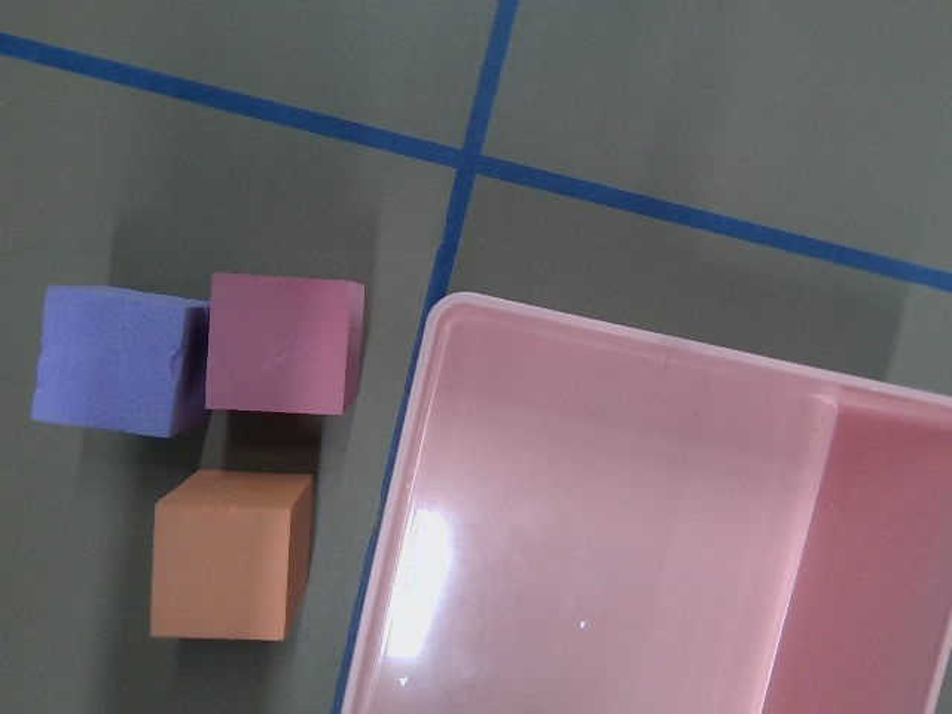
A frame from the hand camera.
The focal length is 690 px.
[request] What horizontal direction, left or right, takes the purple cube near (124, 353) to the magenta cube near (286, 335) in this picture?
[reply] right
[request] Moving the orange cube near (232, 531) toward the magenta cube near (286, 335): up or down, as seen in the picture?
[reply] up
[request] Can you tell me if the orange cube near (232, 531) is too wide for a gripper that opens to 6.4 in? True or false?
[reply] False
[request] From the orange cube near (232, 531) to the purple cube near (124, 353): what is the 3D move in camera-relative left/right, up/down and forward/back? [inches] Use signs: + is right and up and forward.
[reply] (-1.7, +3.1, -0.4)
